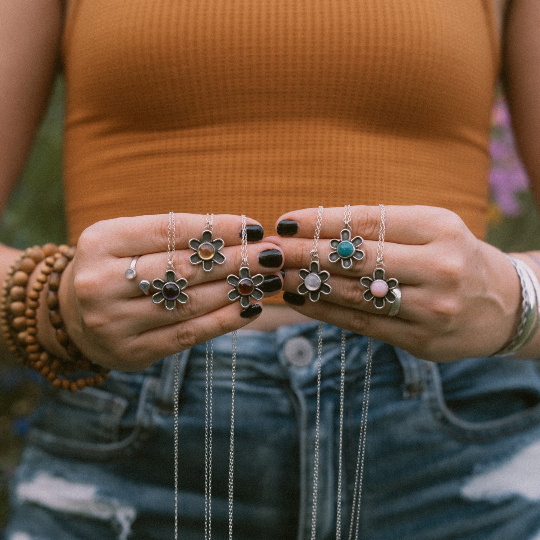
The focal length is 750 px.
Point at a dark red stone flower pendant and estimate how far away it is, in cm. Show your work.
Position in the image: (245, 287)
Opposite edges: (243, 306), (247, 266)
Size in pixels = sqrt((247 - 243)^2 + (306 - 266)^2) = 40 px
Real size ≈ 2.3 cm
Distance = focal length * real size / size in pixels = 750 * 2.3 / 40 = 43.1 cm
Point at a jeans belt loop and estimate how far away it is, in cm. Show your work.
Position in the image: (411, 374)
Opposite edges: (405, 351), (417, 397)
Size in pixels = sqrt((417 - 405)^2 + (397 - 351)^2) = 48 px
Real size ≈ 3.1 cm
Distance = focal length * real size / size in pixels = 750 * 3.1 / 48 = 48.4 cm
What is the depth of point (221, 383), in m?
0.495
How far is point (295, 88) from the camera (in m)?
0.489
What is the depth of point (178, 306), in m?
0.422
